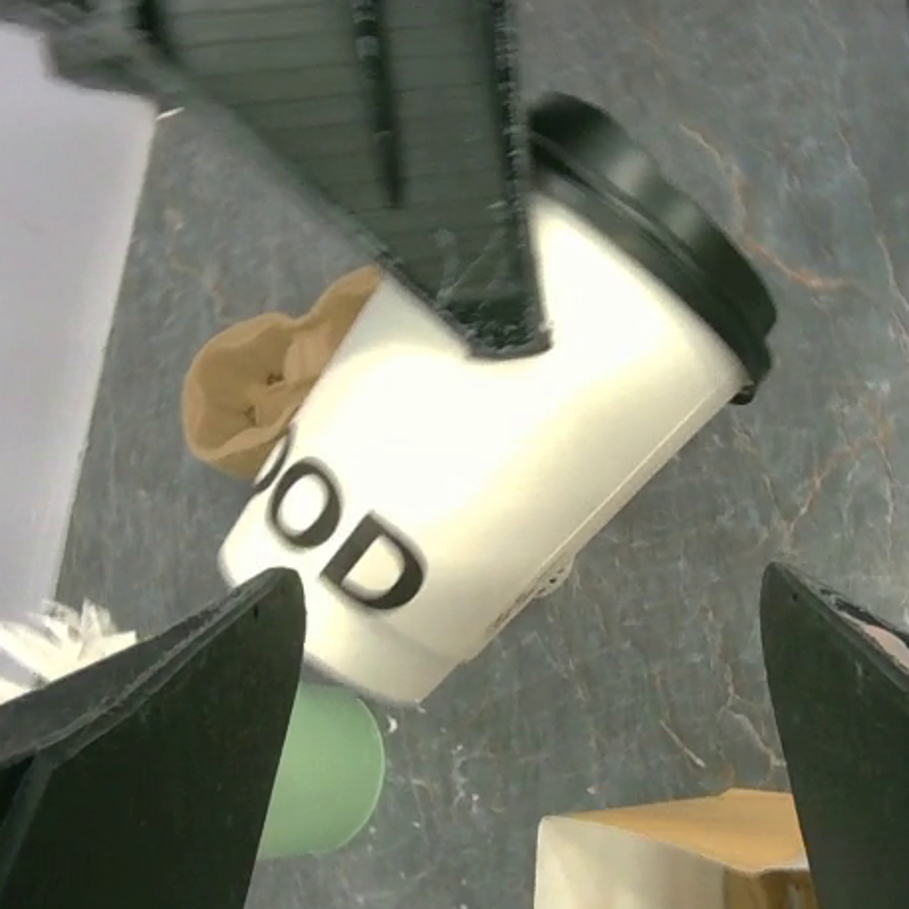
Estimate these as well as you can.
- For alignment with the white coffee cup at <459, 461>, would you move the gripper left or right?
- Left
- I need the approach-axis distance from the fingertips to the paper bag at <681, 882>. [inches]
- 0.4 inches
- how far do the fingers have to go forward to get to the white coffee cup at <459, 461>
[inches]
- 1.1 inches
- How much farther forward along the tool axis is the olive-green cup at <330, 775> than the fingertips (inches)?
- 4.1 inches
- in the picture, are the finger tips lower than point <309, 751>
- No
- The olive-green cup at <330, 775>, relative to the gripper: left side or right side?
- Left
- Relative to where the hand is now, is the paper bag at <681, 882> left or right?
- Right
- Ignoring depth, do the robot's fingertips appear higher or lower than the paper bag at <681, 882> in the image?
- Higher
